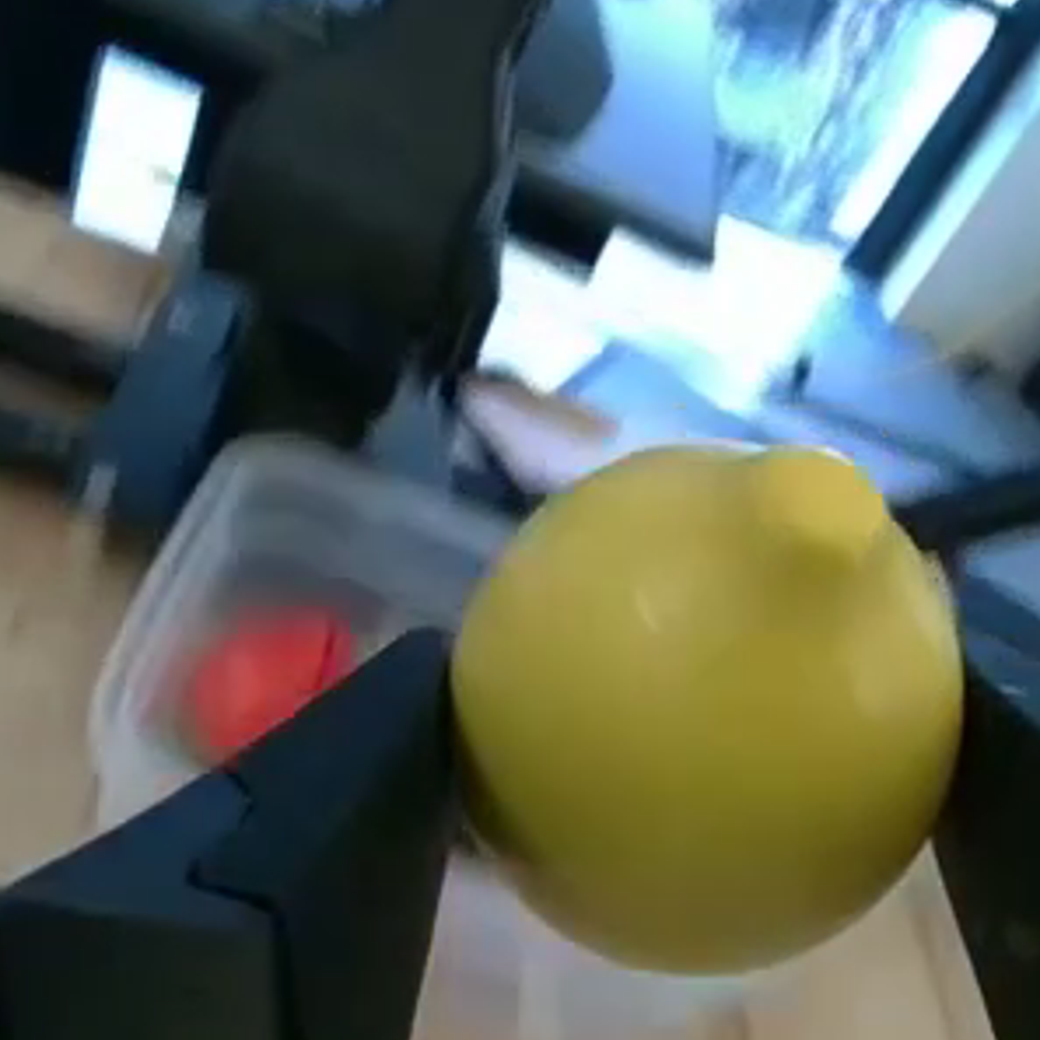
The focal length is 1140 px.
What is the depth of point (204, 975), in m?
0.054
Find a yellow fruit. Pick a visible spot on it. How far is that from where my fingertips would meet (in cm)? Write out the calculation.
Where the fingertips would meet: pixel (690, 688), depth ≈ 11.0 cm
Yellow fruit: pixel (709, 660), depth ≈ 8.5 cm
Forward = object depth - fingertip depth = 8.5 - 11.0 = -2.5 cm
Right of the fingertips ≈ -0.1 cm
Down from the fingertips ≈ -0.6 cm
Distance = √(forward² + right² + down²) = √((-2.5)² + (-0.1)² + (-0.6)²) = 2.6 cm
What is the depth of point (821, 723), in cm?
8.4
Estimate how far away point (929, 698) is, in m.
0.087
